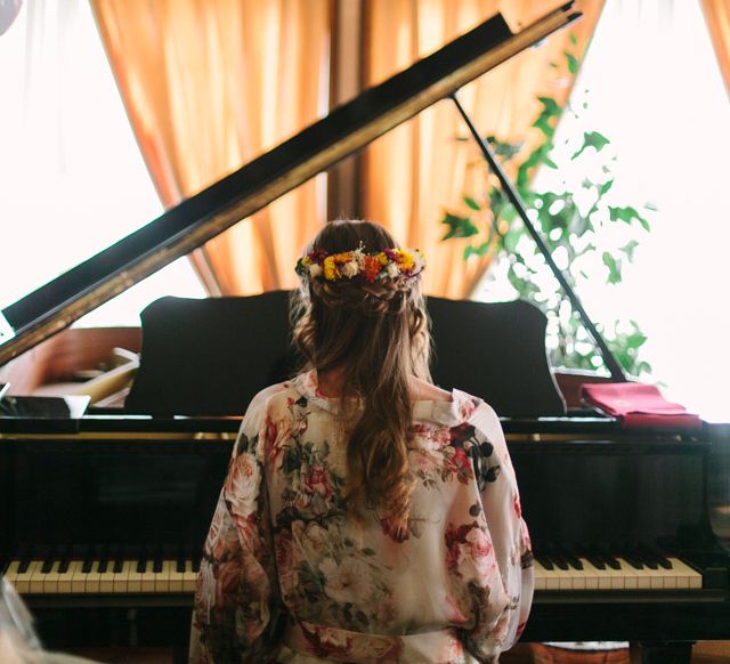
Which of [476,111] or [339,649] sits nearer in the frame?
[339,649]

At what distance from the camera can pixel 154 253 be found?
1.96m

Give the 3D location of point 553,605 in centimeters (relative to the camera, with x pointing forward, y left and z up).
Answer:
(216, -43, -63)

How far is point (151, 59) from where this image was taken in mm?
4219

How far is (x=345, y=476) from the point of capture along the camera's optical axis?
5.32 feet

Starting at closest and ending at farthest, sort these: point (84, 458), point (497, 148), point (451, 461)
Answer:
point (451, 461) < point (84, 458) < point (497, 148)

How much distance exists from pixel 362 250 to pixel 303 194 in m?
2.76

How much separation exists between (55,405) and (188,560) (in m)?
0.53

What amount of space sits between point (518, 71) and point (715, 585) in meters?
2.84

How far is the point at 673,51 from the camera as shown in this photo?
457cm

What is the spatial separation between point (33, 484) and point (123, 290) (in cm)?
55

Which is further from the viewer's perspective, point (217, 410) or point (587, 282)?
point (587, 282)

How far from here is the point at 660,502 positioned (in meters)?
2.28

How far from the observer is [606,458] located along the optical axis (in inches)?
90.0

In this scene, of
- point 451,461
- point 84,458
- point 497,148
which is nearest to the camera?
point 451,461

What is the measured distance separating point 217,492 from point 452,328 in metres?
0.76

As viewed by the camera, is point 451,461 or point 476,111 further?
point 476,111

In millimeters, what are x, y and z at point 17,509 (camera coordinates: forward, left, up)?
(2156, 793, -405)

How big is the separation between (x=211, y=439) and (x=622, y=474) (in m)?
0.99

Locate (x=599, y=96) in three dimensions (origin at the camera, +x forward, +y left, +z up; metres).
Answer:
(4.57, -1.13, 1.14)

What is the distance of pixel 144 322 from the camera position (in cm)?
246

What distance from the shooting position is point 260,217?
170 inches

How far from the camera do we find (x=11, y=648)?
2.90 ft
